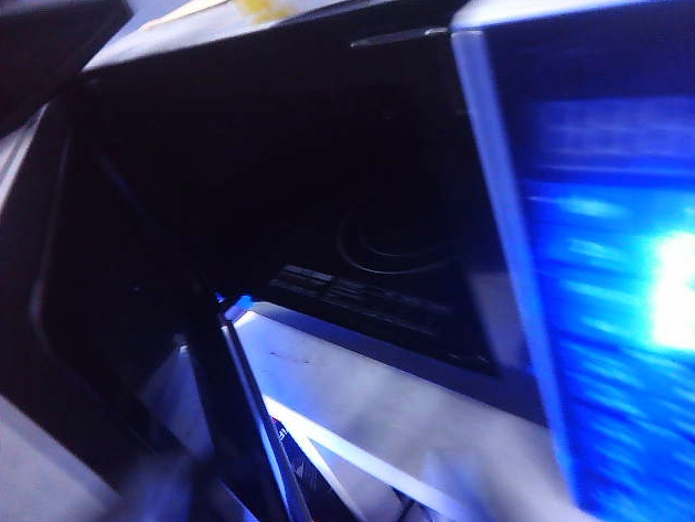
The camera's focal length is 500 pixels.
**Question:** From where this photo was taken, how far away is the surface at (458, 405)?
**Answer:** 341 millimeters, roughly.

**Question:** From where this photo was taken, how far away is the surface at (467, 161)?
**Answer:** 198 millimeters, roughly.

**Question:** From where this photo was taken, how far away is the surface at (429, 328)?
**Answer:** 355 millimeters, roughly.

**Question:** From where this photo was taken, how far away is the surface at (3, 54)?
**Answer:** 223 millimeters, roughly.

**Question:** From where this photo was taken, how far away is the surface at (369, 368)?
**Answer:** 395 millimeters, roughly.

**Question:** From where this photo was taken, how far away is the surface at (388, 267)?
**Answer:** 423 millimeters, roughly.

